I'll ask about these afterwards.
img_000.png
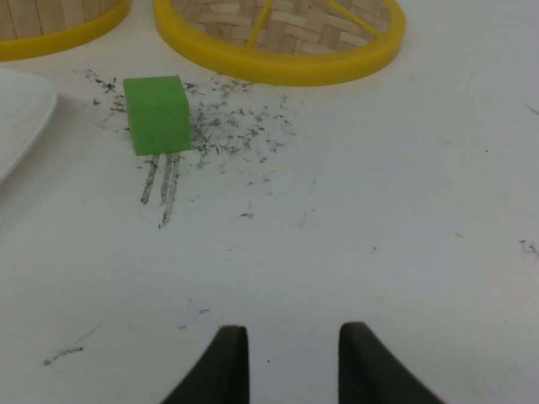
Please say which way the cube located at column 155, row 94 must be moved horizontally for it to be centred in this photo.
Right
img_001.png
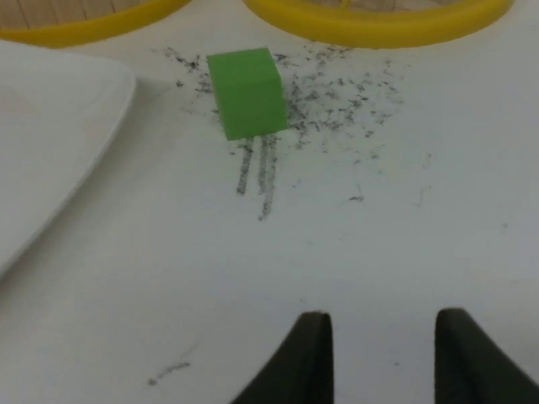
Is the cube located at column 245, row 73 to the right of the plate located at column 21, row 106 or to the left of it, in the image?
Right
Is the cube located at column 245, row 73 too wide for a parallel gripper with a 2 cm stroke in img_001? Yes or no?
Yes
